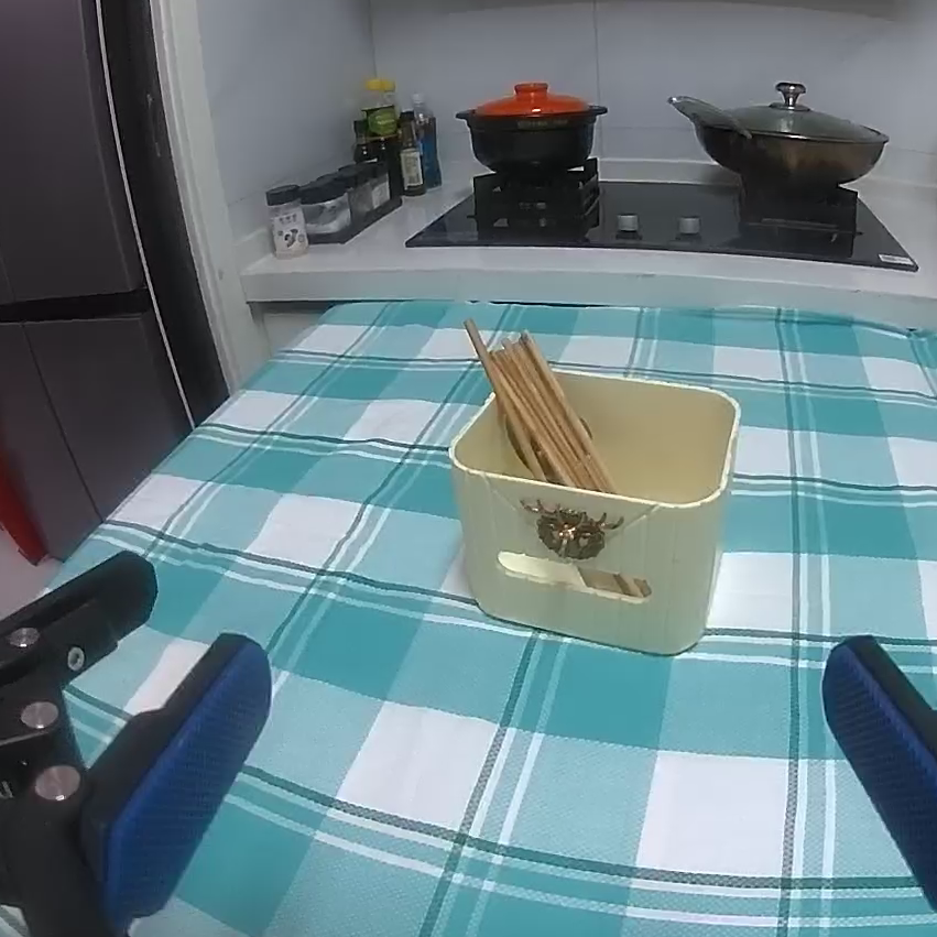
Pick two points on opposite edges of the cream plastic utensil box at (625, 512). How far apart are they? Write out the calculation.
Physical span ≈ 15.3 cm
Opposite edges: (454, 487), (721, 526)
Span in the image = √((721 − 454)² + (526 − 487)²) = 270 px
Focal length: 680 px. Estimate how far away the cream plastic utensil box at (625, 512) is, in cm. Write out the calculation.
Distance = focal length × physical span ÷ span in the image = 680 × 15.3 ÷ 270 = 38.5 cm
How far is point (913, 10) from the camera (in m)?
0.964
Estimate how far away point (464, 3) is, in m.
1.168
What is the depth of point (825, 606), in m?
0.428
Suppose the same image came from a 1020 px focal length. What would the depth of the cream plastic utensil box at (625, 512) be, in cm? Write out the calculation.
Distance = focal length × physical span ÷ span in the image = 1020 × 15.3 ÷ 270 = 57.8 cm
